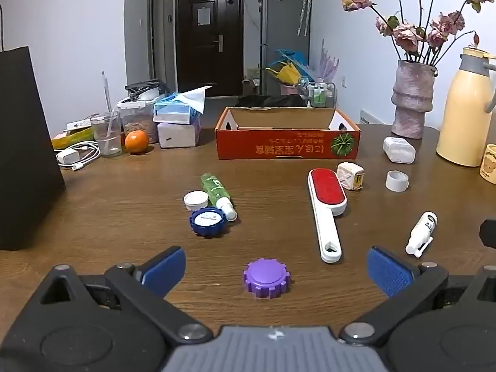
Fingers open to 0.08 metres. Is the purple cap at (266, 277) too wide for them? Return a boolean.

false

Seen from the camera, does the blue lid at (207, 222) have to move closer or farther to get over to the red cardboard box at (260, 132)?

farther

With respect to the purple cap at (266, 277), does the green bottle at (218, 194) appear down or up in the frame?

up

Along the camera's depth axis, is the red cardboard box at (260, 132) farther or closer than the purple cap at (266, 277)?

farther

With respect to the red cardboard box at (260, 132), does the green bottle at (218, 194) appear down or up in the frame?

down

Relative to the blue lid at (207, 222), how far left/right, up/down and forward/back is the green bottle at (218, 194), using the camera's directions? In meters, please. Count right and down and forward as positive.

[0.005, -0.037, 0.054]

